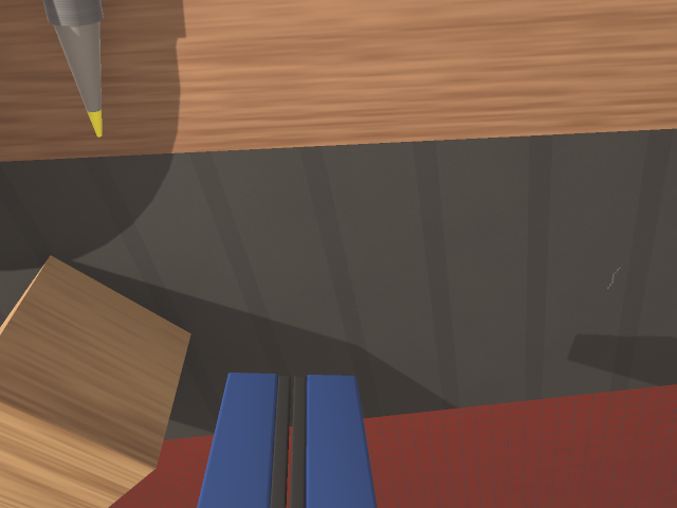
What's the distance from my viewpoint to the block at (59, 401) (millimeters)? about 118 mm
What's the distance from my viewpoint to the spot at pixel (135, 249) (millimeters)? about 140 mm
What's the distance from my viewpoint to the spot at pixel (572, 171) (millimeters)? about 130 mm
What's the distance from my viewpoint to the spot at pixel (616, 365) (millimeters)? about 169 mm
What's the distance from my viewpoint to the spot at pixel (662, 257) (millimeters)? about 145 mm
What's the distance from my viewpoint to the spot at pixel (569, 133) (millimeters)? about 124 mm
